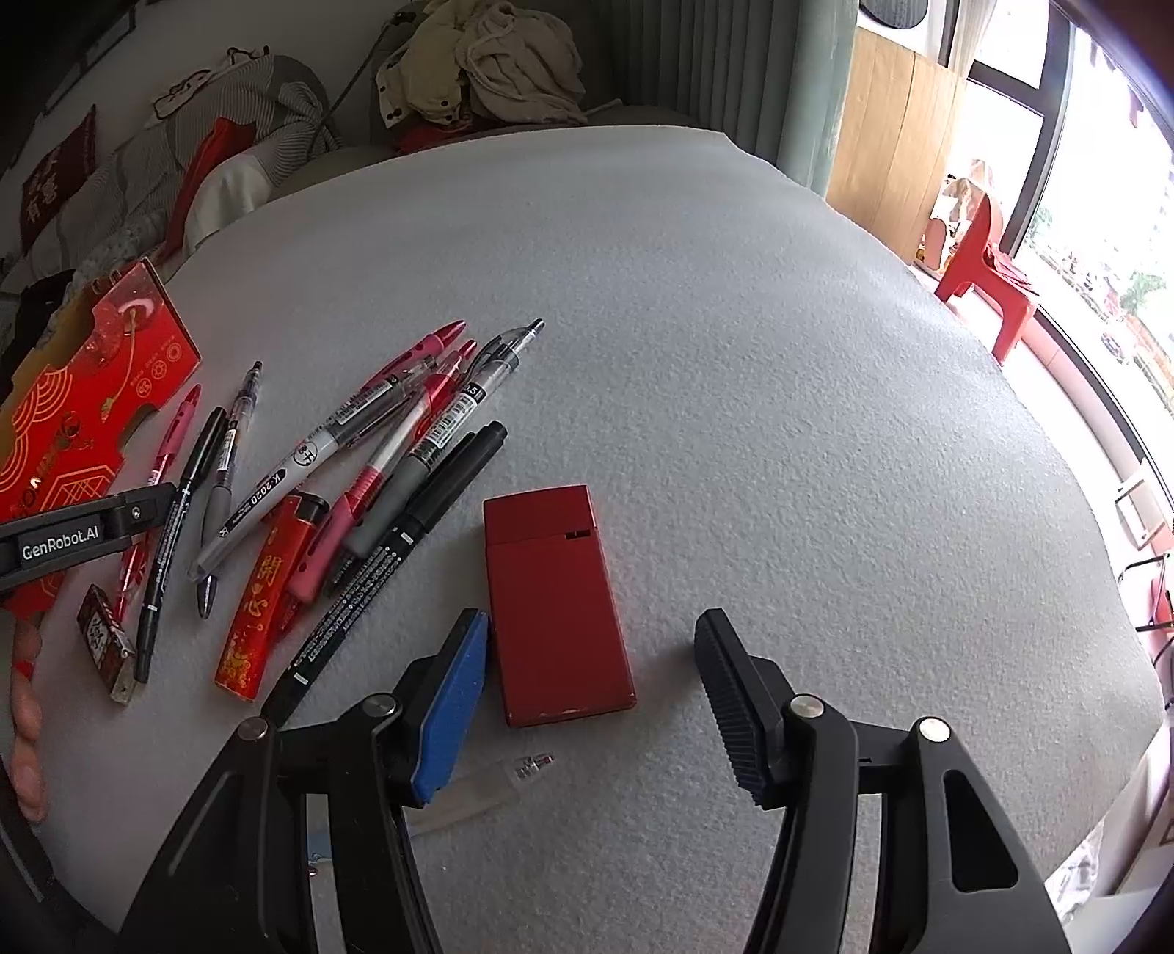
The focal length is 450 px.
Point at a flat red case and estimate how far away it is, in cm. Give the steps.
Position in the image: (555, 602)
Edges: (491, 616), (612, 594)
Size in the image = √((612 - 491)² + (616 - 594)²) = 123 px
True size ≈ 3.4 cm
Distance from the camera = focal length × true size / size in the image = 450 × 3.4 / 123 = 12.4 cm
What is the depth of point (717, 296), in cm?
21.7
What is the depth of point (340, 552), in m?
0.135
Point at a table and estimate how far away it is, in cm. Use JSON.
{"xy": [734, 368], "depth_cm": 18.7}
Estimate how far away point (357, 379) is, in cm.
18.9
